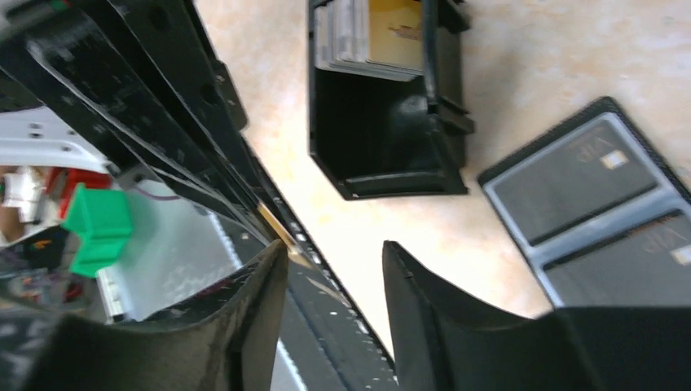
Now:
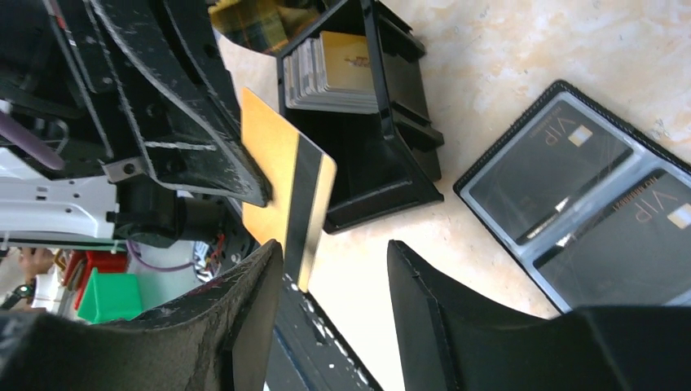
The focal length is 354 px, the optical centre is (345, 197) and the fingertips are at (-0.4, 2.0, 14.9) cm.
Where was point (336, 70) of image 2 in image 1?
[379, 40]
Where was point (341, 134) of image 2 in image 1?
[366, 99]
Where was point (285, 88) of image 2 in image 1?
[316, 45]
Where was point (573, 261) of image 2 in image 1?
[578, 271]
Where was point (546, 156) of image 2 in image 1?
[575, 172]
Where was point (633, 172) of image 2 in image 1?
[653, 205]
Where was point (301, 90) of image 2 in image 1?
[336, 53]
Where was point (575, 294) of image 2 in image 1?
[573, 298]
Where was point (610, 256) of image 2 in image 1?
[612, 274]
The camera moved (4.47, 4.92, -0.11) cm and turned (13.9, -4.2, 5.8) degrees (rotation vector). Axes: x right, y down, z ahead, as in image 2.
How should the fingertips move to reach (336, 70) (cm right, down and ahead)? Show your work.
Match in image 1: (379, 40)
Lens distortion: small
Without the rotation = (379, 40) rotated by (-13.9, 4.2, -5.8) degrees = (391, 130)
Disparity in y = 130 - 70 = 60 px
Pixels from centre = 130 - 197 = -67 px
Depth = (focal length · move down - pixels from centre · move ahead) / disparity = (354 · 4.92 - (-67) · (-0.11)) / 60 = (1741.68 - 7.37) / 60 = 1734.31 / 60 = 28.9 cm
Right of the camera = (x - centre x) · depth / focal length = (336 - 345) · 28.9 / 354 = -0.7 cm
Down from the camera = (y - centre y) · depth / focal length = (70 - 197) · 28.9 / 354 = -10.4 cm
Offset = (right, down, depth) - fingertips = (-0.7, -10.4, 28.9) - (-0.4, 2.0, 14.9) = (-0.3, -12.4, 14.0) cm
Between the fingers? no
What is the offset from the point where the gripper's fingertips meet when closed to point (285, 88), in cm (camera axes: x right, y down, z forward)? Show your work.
Match in image 1: (316, 45)
Lens distortion: small
Without the rotation = (316, 45) rotated by (-13.9, 4.2, -5.8) degrees = (333, 141)
Disparity in y = 141 - 88 = 53 px
Pixels from centre = 141 - 197 = -56 px
Depth = (focal length · move down - pixels from centre · move ahead) / disparity = (354 · 4.92 - (-56) · (-0.11)) / 53 = (1741.68 - 6.16) / 53 = 1735.52 / 53 = 32.7 cm
Right of the camera = (x - centre x) · depth / focal length = (285 - 345) · 32.7 / 354 = -5.5 cm
Down from the camera = (y - centre y) · depth / focal length = (88 - 197) · 32.7 / 354 = -10.1 cm
Offset = (right, down, depth) - fingertips = (-5.5, -10.1, 32.7) - (-0.4, 2.0, 14.9) = (-5.1, -12.1, 17.8) cm
Between the fingers? no
